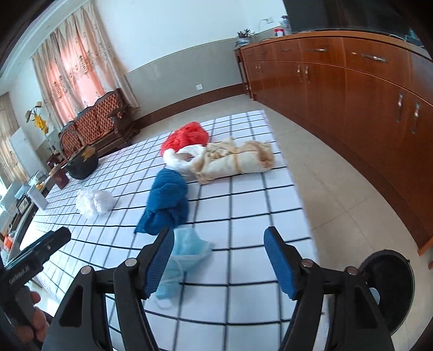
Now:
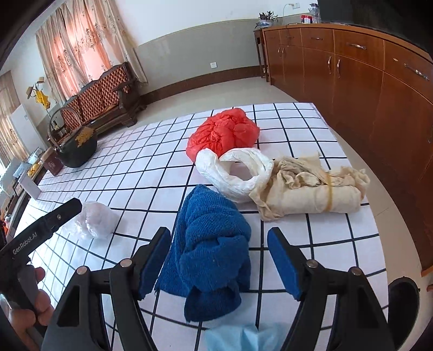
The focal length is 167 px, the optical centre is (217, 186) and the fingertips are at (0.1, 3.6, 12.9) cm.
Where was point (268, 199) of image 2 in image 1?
[202, 170]
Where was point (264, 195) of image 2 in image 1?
[199, 168]
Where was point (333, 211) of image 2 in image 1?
[245, 170]
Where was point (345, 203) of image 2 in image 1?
[248, 162]
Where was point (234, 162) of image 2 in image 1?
[185, 153]
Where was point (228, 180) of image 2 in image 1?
[178, 162]
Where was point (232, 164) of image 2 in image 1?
[186, 155]
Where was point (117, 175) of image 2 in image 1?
[115, 178]
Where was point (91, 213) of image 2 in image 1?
[98, 194]
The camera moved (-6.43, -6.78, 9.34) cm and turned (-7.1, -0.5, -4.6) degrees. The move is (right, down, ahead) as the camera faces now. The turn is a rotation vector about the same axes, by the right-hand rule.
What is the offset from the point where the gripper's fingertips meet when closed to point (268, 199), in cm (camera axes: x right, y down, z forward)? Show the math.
Match in image 1: (202, 170)
Lens distortion: small
Corrected for the turn = (202, 170) rotated by (7.1, 0.5, 4.6) degrees = (205, 148)
Shift in x = 205 - 268 = -63 px
Pixels from centre = 205 - 217 = -12 px
Depth = (focal length * move right - pixels from centre * move ahead) / shift = (167 * (-6.43) - (-12) * 9.34) / (-63) = (-1073.81 - (-112.08)) / (-63) = -961.73 / (-63) = 15.3 cm
Right of the camera ≈ 4.8 cm
Down from the camera ≈ 1.3 cm
From the fingertips = (right, down, depth) - fingertips = (4.8, 1.3, 15.3) - (0.1, 3.6, 12.9) = (4.7, -2.3, 2.4) cm
Between the fingers? no
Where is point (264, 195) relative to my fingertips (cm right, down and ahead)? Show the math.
Match in image 1: (199, 168)
Lens distortion: small
Corrected for the turn = (199, 168) rotated by (7.1, 0.5, 4.6) degrees = (202, 145)
Shift in x = 202 - 264 = -62 px
Pixels from centre = 202 - 217 = -15 px
Depth = (focal length * move right - pixels from centre * move ahead) / shift = (167 * (-6.43) - (-15) * 9.34) / (-62) = (-1073.81 - (-140.1)) / (-62) = -933.71 / (-62) = 15.1 cm
Right of the camera = (x - centre x) * depth / focal length = (264 - 217) * 15.1 / 167 = 4.2 cm
Down from the camera = (y - centre y) * depth / focal length = (195 - 186) * 15.1 / 167 = 0.8 cm
From the fingertips = (right, down, depth) - fingertips = (4.2, 0.8, 15.1) - (0.1, 3.6, 12.9) = (4.1, -2.8, 2.2) cm
Between the fingers? no
